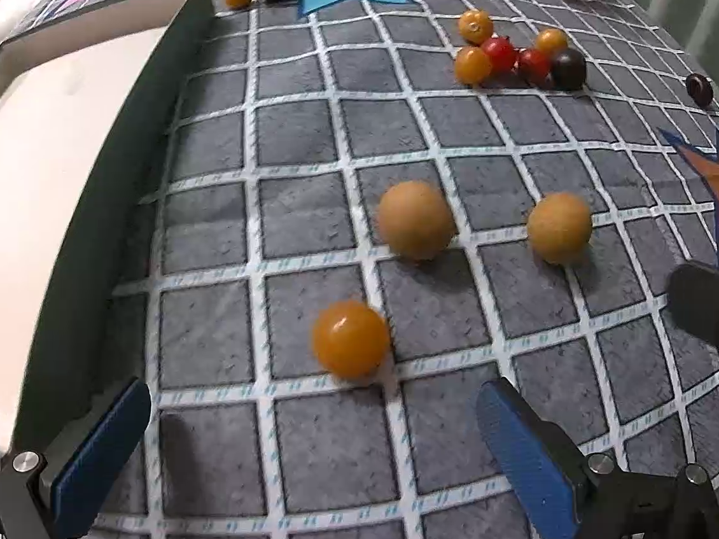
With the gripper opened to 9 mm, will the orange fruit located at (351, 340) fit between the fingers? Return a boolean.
False
